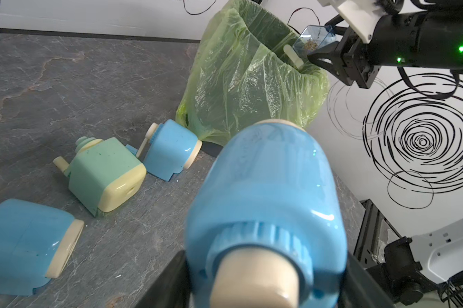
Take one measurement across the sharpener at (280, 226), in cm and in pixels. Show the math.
Real size ≈ 5.1 cm
Opposite edges: (186, 226), (343, 226)
Size in the image = 343 - 186 = 157 px
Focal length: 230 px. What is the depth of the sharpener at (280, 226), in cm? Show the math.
Depth = focal length × real size / size in the image = 230 × 5.1 / 157 = 7.5 cm
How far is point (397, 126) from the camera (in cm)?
68.2
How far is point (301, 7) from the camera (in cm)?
75.2
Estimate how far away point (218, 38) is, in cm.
32.9
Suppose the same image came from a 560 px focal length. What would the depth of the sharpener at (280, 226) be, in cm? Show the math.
Depth = focal length × real size / size in the image = 560 × 5.1 / 157 = 18.2 cm
